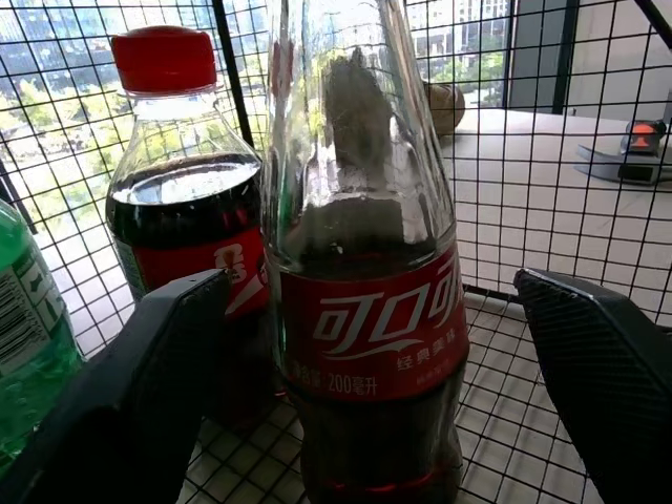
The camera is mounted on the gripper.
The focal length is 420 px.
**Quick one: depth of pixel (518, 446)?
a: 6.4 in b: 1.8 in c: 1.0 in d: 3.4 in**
a

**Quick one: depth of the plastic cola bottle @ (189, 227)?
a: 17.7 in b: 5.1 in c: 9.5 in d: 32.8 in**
b

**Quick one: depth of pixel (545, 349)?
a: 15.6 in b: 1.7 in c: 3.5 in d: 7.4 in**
c

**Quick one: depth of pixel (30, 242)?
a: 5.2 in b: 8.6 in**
a

